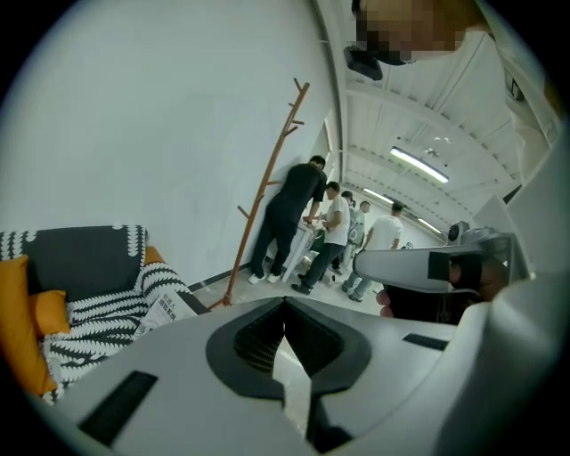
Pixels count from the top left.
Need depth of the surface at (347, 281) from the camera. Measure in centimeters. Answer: The surface at (347, 281) sits about 218.3 cm away.
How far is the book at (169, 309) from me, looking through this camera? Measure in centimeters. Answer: 32.5 cm or so.
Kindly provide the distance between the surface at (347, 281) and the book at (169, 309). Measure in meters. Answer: That's roughly 2.469 m.
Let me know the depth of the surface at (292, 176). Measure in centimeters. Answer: About 138.1 cm.
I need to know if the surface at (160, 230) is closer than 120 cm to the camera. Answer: Yep.
